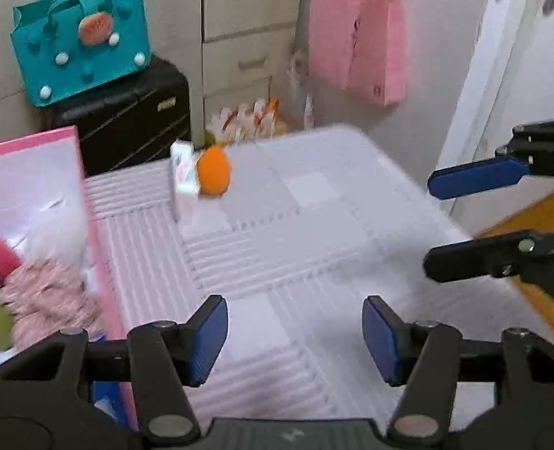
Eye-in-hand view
Which is at less depth: the spot at pixel (x=0, y=296) or the table at (x=315, y=219)? It may not be in the frame, in which case answer "n/a". The spot at pixel (x=0, y=296).
Measure the spot at pixel (x=330, y=36) to the spot at pixel (x=344, y=221), straight line. Answer in mm. 799 mm.
How do the spot at pixel (x=321, y=366) and the small white carton at (x=182, y=180) compare, which is closer to the camera? It may not be in the frame, in which case answer "n/a". The spot at pixel (x=321, y=366).
